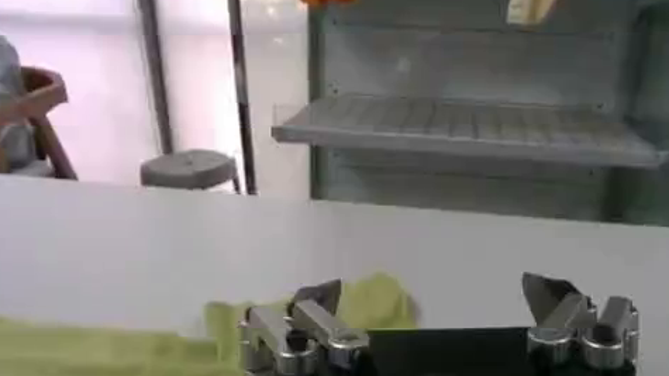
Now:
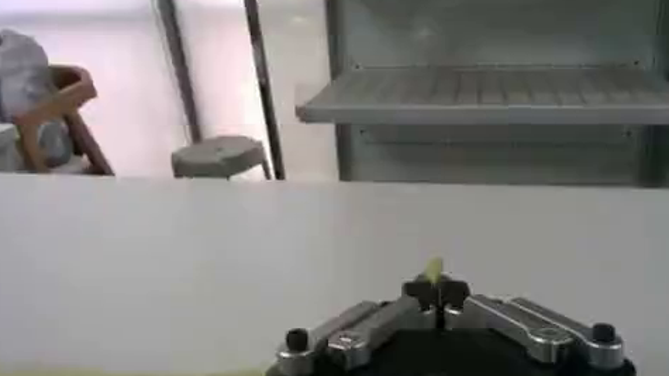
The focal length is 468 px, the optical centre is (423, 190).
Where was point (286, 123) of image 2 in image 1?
[262, 141]
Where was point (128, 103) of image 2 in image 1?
[99, 110]
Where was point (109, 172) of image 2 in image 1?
[73, 177]
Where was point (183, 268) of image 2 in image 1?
[158, 272]
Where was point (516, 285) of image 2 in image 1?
[477, 304]
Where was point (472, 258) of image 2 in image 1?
[434, 276]
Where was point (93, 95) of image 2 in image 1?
[64, 99]
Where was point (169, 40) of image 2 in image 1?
[148, 51]
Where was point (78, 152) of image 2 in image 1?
[41, 156]
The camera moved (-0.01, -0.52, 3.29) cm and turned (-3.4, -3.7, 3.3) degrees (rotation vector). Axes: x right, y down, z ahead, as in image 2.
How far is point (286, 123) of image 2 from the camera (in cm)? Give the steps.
Match in image 1: (262, 141)
Lens distortion: small
With the camera's turn undone = (262, 141) rotated by (3.4, 3.7, -3.3) degrees = (291, 122)
Shift in x = 291 - 286 = 5 px, too small to triangulate
Depth by eye ~ 143.9 cm
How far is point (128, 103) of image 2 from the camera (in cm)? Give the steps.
Match in image 1: (99, 110)
Lens distortion: small
With the camera's turn undone = (99, 110) rotated by (3.4, 3.7, -3.3) degrees = (134, 103)
Shift in x = 134 - 128 = 6 px, too small to triangulate
Depth by eye ~ 185.2 cm
